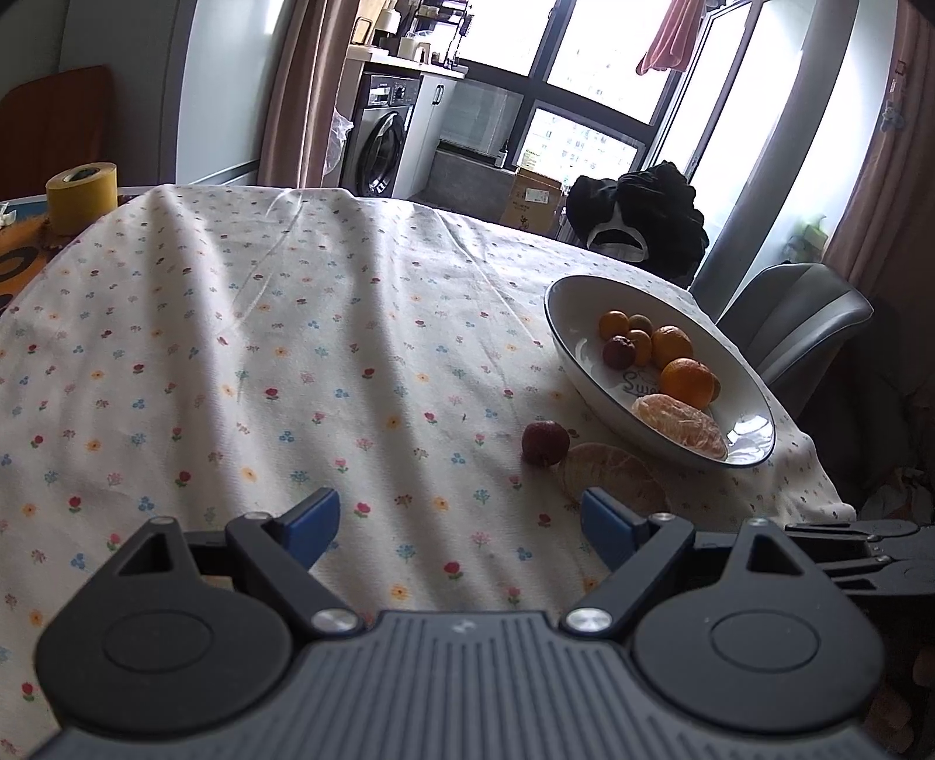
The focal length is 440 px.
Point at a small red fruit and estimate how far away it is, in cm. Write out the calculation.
Position in the image: (545, 443)
Edge pixels: (521, 444), (570, 444)
Span in the image = 570 - 521 = 49 px
True span: about 2.6 cm
Distance = focal length * true span / span in the image = 440 * 2.6 / 49 = 23.3 cm
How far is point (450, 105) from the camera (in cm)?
239.5
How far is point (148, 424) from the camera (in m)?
0.17
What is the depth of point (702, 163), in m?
1.55
